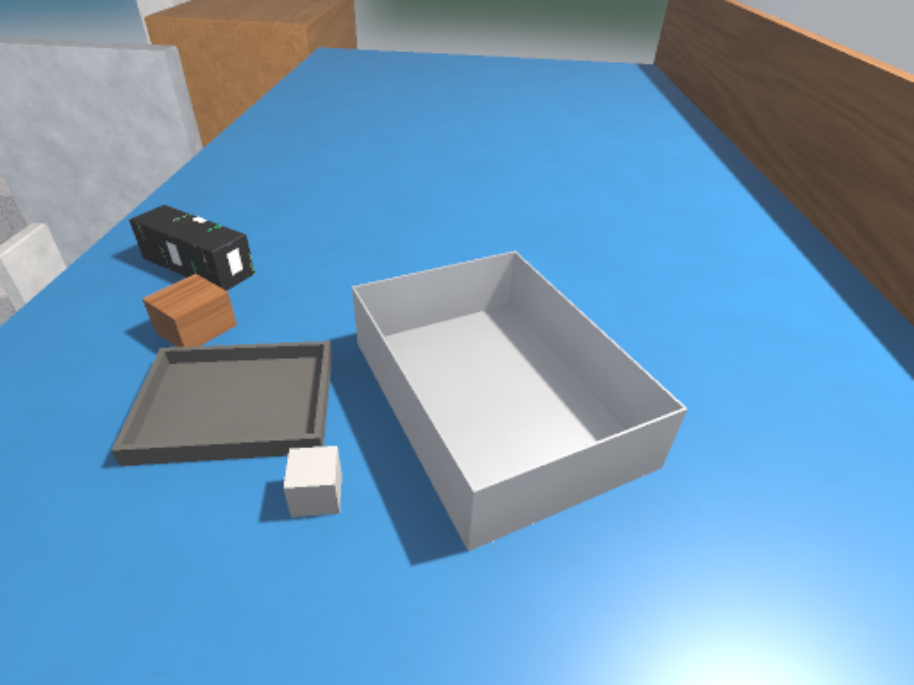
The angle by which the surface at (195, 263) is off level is 90°.
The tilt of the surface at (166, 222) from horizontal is 1°.
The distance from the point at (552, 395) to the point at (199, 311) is 11.3 in.
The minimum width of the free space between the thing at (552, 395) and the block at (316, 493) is 2.0 in.
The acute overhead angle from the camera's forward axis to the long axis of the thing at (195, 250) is 62°.
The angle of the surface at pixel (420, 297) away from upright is 0°.
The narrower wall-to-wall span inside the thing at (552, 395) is 5.7 in.
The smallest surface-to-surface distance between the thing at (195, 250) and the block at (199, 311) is 0.9 in.
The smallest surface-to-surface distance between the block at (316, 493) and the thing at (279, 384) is 0.7 in.
